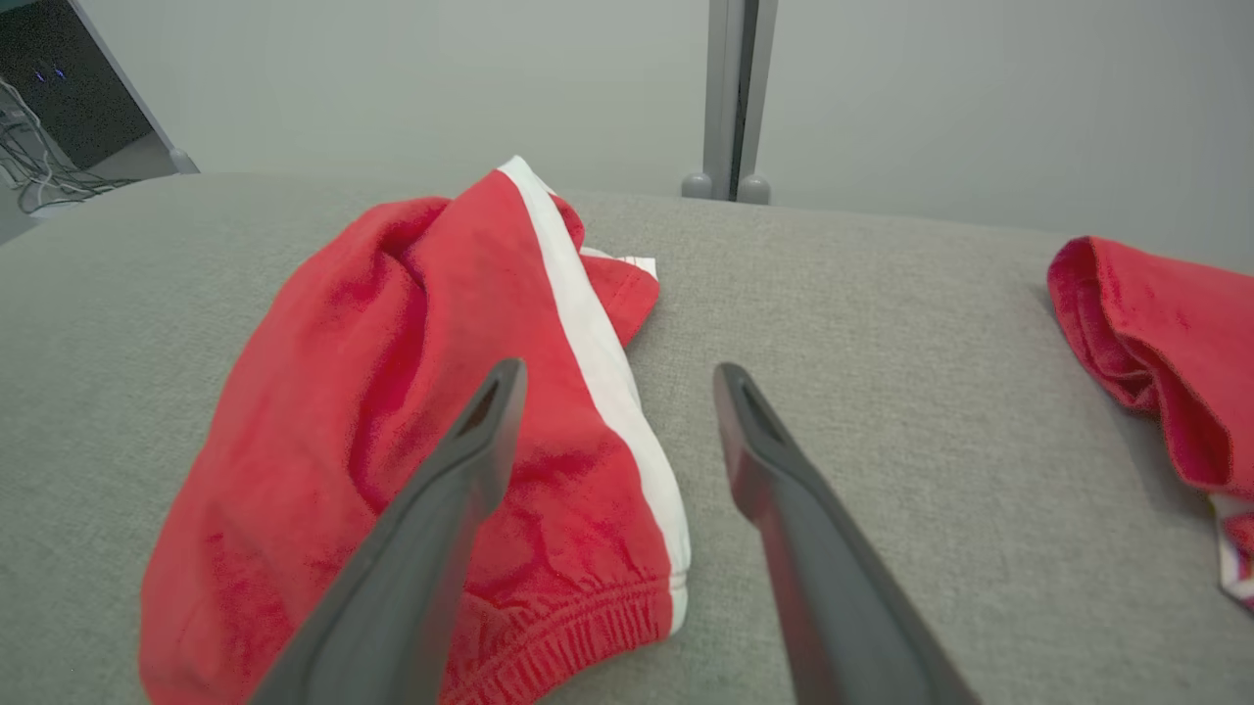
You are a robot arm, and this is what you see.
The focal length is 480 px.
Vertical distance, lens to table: 15.3 cm.
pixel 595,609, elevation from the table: 2.5 cm.
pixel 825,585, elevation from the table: 8.6 cm.
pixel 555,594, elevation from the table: 2.7 cm.
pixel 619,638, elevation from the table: 1.9 cm.
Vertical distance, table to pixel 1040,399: 0.0 cm.
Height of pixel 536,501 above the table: 3.5 cm.
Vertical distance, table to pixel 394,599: 9.3 cm.
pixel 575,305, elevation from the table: 4.1 cm.
